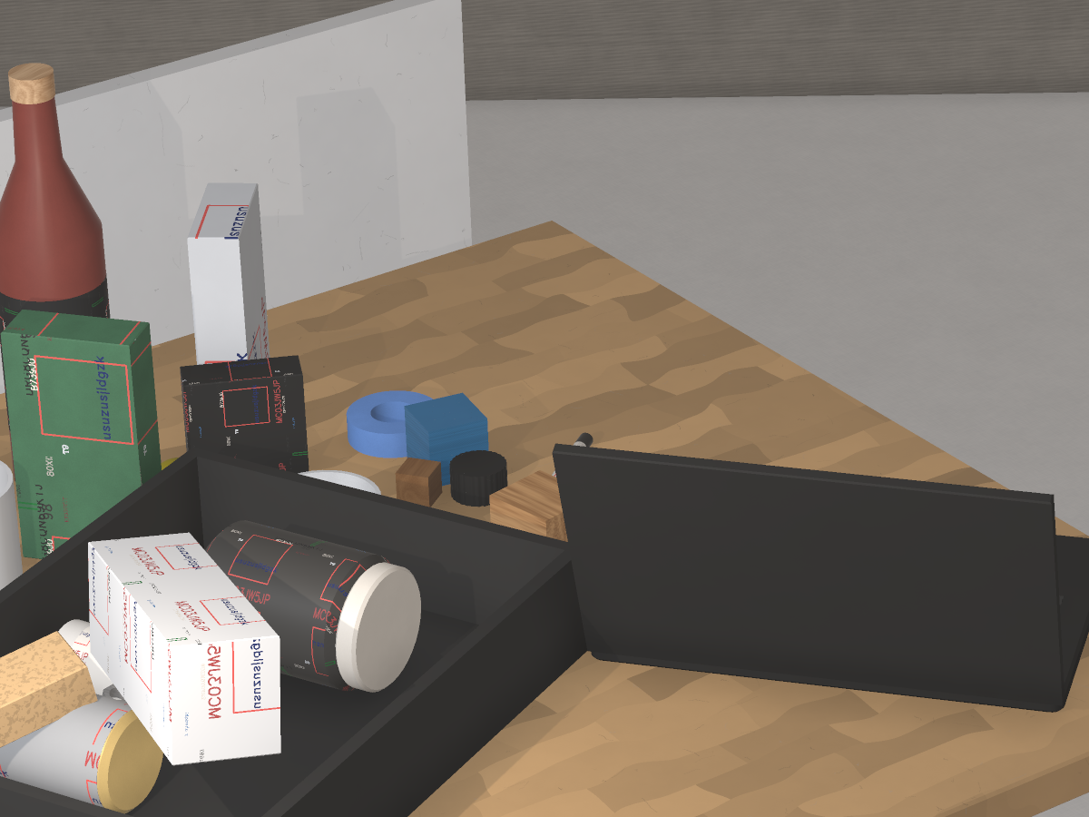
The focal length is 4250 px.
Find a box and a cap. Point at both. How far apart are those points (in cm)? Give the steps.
Box: pixel (248, 410), depth ≈ 291.1 cm
Cap: pixel (476, 477), depth ≈ 288.3 cm
Offset in the image plane ≈ 16.3 cm
Depth offset = 291.1 - 288.3 = 2.8 cm
Total distance = √(offset in the image plane² + depth offset²) = √(16.3² + 2.8²) = 16.5 cm
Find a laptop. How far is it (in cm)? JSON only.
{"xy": [825, 577], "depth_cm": 259.1}
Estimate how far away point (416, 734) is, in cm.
254.0
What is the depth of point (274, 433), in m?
2.922
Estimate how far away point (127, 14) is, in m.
5.817
